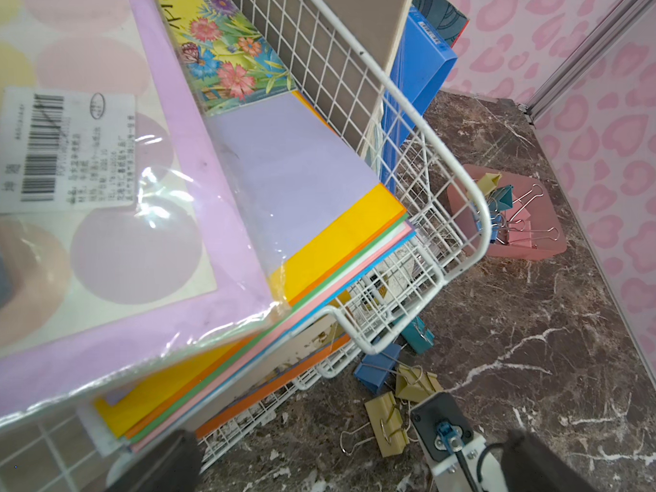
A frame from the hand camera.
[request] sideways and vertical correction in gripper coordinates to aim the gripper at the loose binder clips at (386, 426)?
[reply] 3.7 centimetres right; 19.5 centimetres down.
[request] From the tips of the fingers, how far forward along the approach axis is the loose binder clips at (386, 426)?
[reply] 15.8 centimetres.
